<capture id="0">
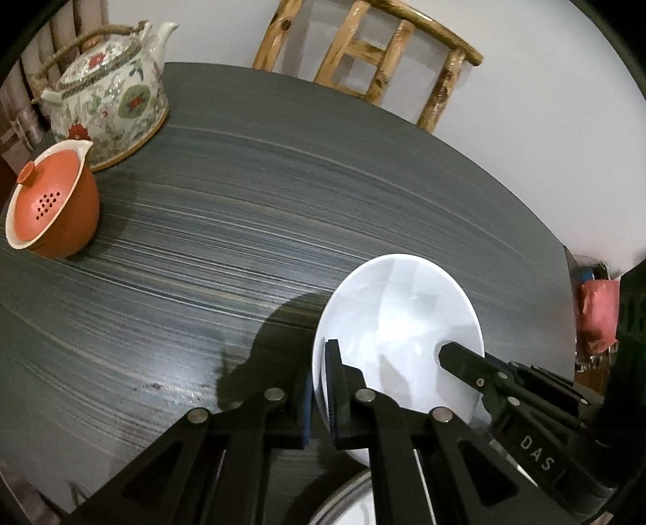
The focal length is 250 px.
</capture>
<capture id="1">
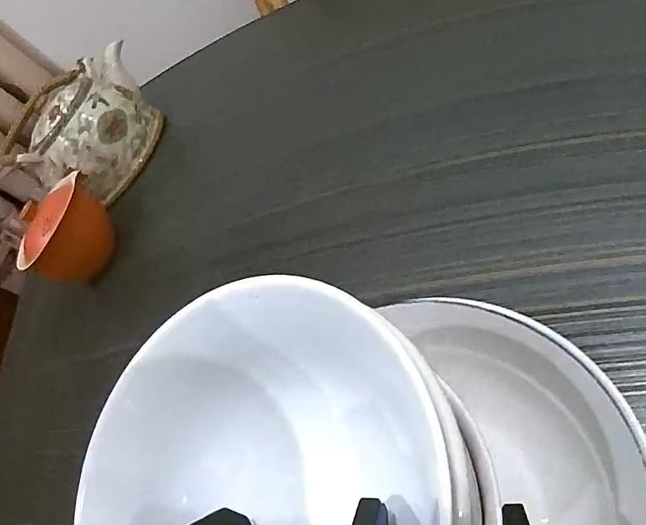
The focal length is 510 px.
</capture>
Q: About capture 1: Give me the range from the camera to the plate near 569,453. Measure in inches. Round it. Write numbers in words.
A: Five inches
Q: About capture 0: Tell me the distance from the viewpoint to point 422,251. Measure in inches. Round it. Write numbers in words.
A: Nine inches
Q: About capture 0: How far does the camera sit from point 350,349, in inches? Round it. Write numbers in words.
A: Five inches
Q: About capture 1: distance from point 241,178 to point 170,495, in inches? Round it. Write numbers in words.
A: Ten inches
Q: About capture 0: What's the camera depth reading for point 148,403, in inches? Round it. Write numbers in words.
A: Five inches
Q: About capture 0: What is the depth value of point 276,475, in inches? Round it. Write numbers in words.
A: Five inches
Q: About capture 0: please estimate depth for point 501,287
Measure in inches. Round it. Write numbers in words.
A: Ten inches
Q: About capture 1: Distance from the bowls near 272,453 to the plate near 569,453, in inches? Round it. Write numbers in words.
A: Four inches
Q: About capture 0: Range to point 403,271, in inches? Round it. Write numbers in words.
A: Five inches
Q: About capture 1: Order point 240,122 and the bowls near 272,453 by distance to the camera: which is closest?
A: The bowls near 272,453
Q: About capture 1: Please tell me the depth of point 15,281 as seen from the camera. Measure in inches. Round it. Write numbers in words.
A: Thirty-six inches
